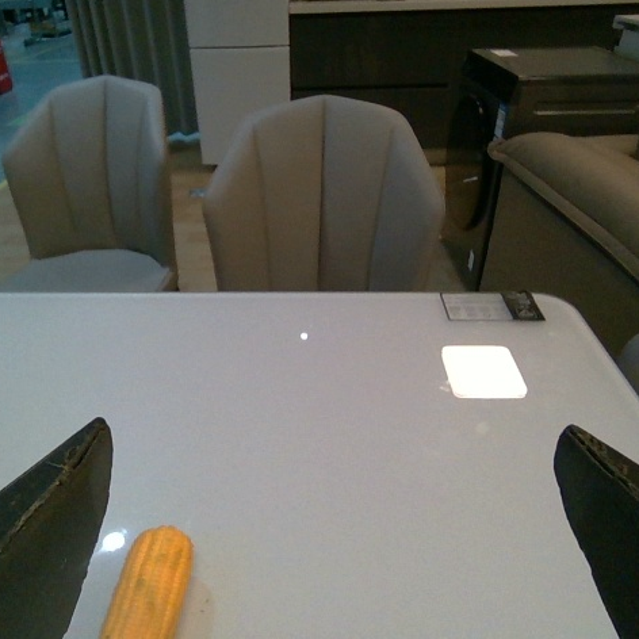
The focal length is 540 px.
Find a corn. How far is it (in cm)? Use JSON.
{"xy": [148, 603], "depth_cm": 36.8}
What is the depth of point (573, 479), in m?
0.09
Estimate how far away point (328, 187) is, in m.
1.02
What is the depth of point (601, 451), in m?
0.09
